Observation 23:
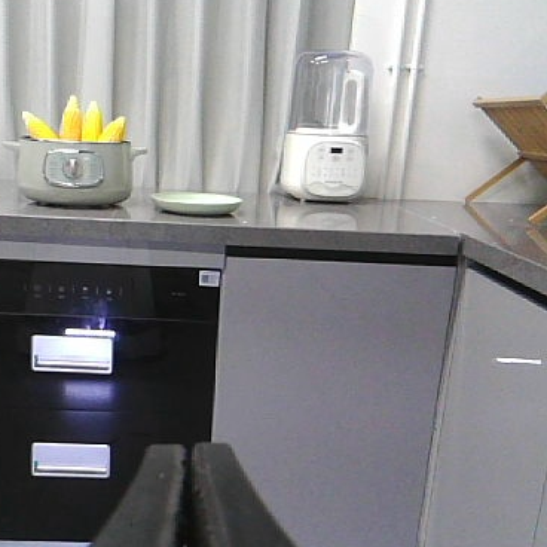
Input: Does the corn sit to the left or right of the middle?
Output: Left
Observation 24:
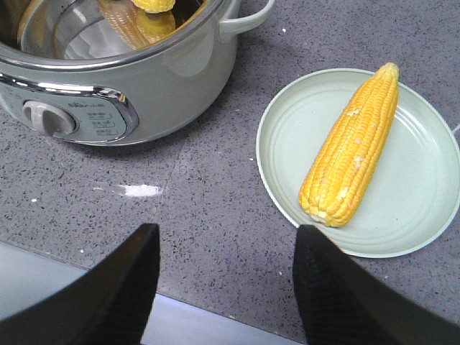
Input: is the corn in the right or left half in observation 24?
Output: Right
